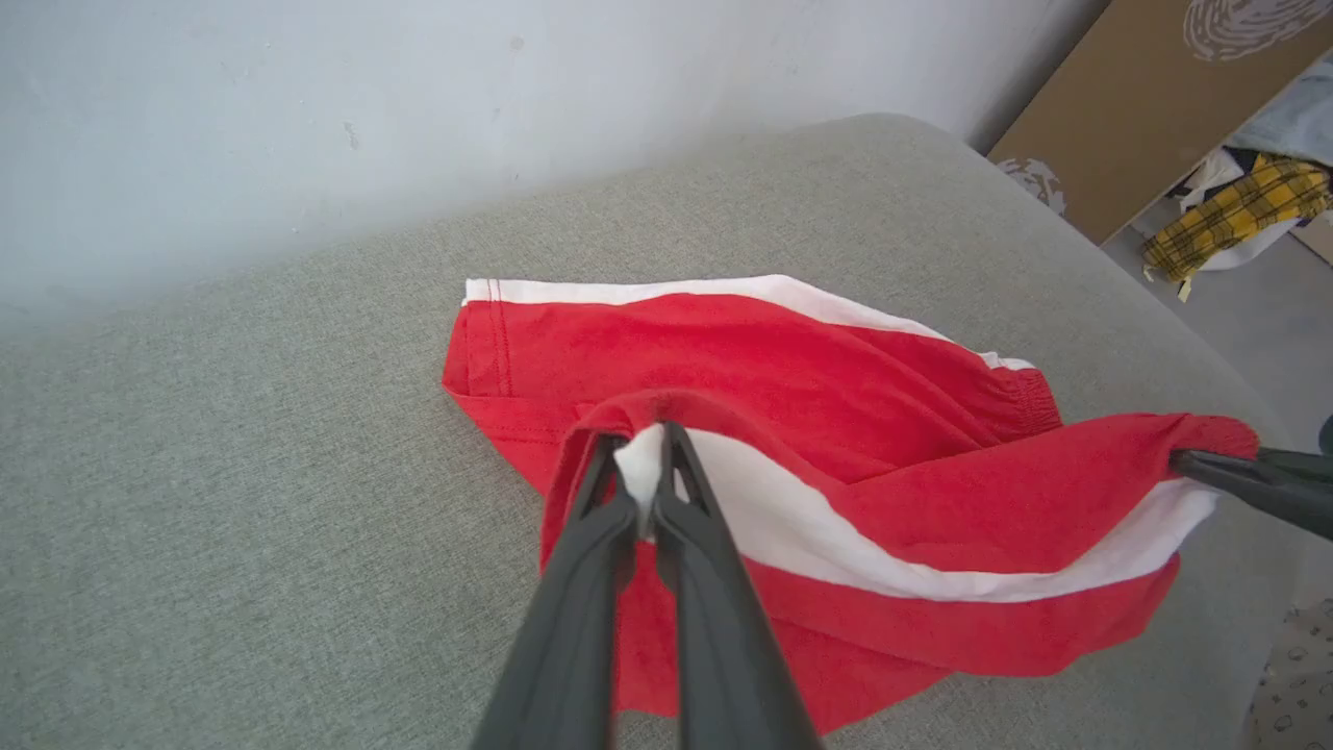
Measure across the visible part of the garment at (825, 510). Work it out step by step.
Actual size ≈ 31.5 cm
Edges: (447, 390), (1150, 614)
Size in the image = √((1150 − 447)² + (614 − 390)²) = 738 px
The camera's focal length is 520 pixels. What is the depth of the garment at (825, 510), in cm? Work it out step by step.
Distance = focal length × actual size / size in the image = 520 × 31.5 / 738 = 22.2 cm
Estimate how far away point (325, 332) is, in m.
0.254
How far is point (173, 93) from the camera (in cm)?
27.3
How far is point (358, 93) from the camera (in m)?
0.326
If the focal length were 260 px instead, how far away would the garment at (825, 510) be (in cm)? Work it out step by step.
Distance = focal length × actual size / size in the image = 260 × 31.5 / 738 = 11.1 cm
